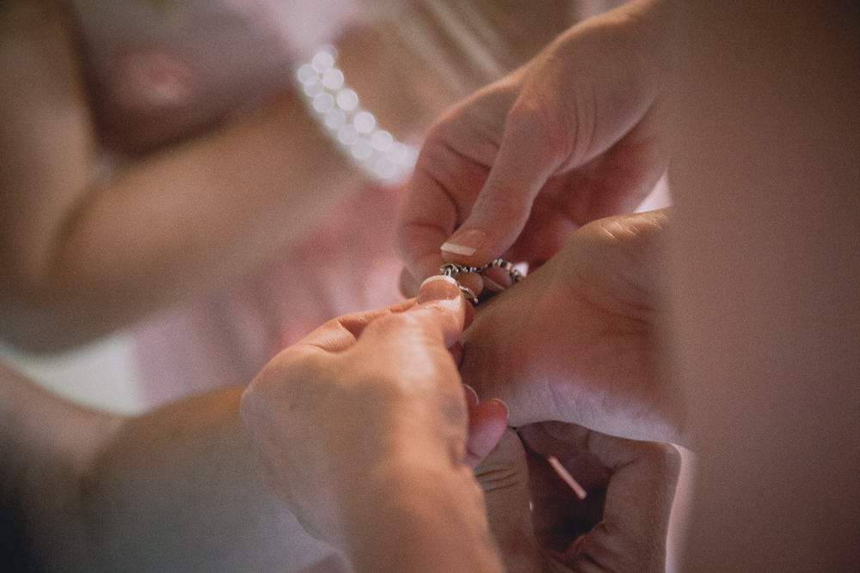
### How far is the silver bracelet from where the picture was taken (millimetres)?
Roughly 272 millimeters.

### Please, the length of the silver bracelet (millimetres)?
Roughly 67 millimeters.

